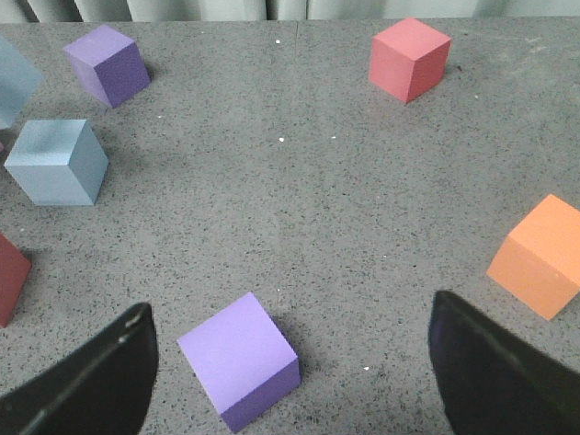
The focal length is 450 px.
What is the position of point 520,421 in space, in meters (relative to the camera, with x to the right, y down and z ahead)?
(0.038, 0.034, 0.076)

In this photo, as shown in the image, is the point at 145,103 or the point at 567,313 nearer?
the point at 567,313

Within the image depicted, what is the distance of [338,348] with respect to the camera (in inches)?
14.37

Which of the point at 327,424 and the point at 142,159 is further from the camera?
the point at 142,159

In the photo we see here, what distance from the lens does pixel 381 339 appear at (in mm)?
368

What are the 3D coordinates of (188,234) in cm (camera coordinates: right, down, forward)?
(-9.7, 1.7, 43.3)

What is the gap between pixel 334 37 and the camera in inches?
23.96

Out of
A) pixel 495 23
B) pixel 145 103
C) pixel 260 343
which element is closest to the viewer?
pixel 260 343

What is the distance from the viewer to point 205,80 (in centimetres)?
56.7

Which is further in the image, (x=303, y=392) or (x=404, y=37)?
(x=404, y=37)

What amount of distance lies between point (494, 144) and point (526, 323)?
201 millimetres

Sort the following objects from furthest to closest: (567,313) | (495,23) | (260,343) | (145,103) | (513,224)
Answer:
(495,23) → (145,103) → (513,224) → (567,313) → (260,343)

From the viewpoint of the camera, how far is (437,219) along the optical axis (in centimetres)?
43.2

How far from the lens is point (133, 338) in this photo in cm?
10.0

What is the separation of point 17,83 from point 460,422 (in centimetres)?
40.3

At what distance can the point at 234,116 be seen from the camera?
527 millimetres

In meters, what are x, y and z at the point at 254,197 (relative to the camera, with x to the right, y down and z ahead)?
(-0.036, -0.020, 0.457)

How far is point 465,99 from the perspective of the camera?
0.526 m

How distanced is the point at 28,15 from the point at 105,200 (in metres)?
0.396

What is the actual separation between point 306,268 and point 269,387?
0.124 metres

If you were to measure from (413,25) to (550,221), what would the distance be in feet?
0.923

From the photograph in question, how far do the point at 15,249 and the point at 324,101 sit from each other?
0.353 m

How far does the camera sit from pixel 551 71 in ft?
1.804
